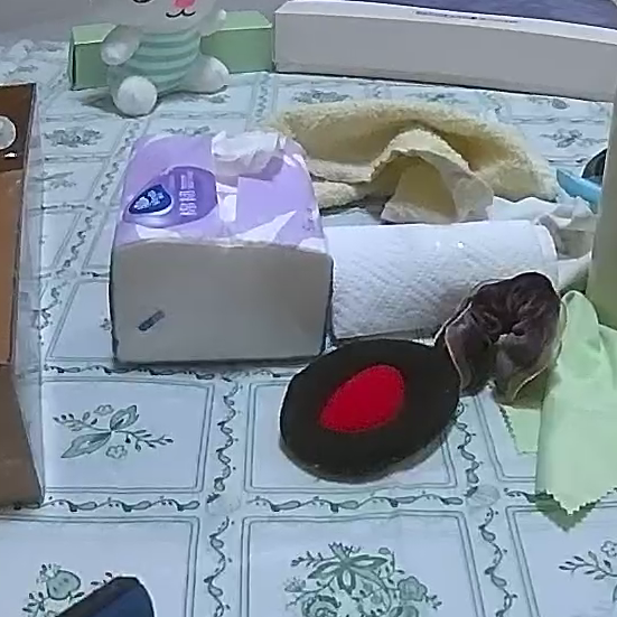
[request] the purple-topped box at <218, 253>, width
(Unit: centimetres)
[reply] 9.1 cm.
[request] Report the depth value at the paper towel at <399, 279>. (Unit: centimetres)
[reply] 39.5 cm.
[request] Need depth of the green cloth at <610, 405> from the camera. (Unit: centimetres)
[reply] 36.7 cm.
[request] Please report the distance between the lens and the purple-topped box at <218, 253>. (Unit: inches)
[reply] 13.4 in.
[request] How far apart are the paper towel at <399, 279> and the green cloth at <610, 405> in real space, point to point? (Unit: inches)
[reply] 4.5 in.
